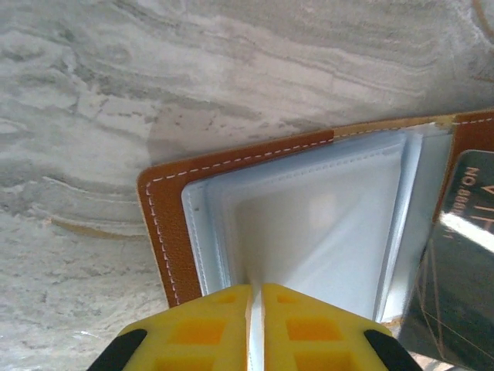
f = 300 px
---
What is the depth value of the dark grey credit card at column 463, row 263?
Roughly 10.3 cm from the viewpoint.
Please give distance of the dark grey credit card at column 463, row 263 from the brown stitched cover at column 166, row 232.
My estimate is 9.9 cm.
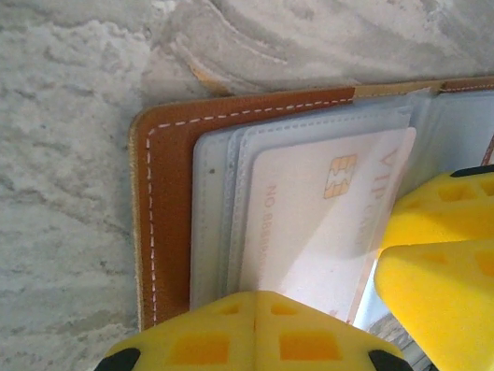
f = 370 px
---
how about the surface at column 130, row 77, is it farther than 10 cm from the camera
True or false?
false
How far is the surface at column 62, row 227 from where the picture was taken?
Approximately 6.6 cm.
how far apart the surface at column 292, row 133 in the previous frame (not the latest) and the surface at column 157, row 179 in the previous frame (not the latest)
Roughly 4.0 cm.
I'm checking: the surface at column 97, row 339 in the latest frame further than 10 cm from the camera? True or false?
false
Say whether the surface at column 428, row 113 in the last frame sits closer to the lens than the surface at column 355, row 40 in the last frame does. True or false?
false
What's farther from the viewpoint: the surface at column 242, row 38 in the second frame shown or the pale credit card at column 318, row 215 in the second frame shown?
That's the pale credit card at column 318, row 215 in the second frame shown.
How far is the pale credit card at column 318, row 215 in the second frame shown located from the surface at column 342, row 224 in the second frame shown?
Estimated: 1.2 cm.
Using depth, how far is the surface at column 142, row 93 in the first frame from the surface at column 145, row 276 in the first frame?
Close to 5.5 cm.
